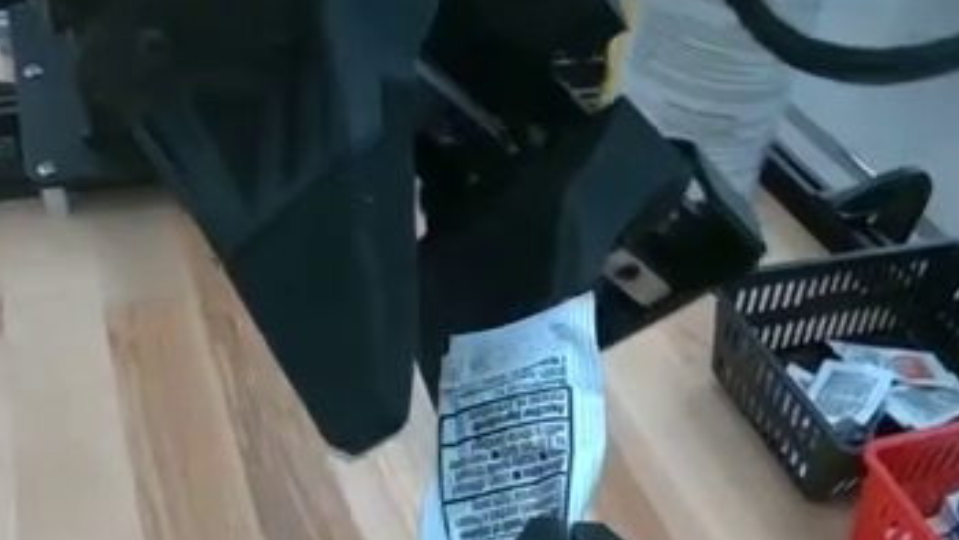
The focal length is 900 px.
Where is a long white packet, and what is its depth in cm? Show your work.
Position in the image: (513, 445)
Endpoints: (436, 463), (597, 485)
Apparent span = √((597 - 436)² + (485 - 463)²) = 162 px
Actual span ≈ 2.4 cm
Distance from the camera = focal length × actual span / apparent span = 900 × 2.4 / 162 = 13.3 cm
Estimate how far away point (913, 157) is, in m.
2.467
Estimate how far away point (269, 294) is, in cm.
12.2
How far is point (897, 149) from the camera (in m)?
2.483
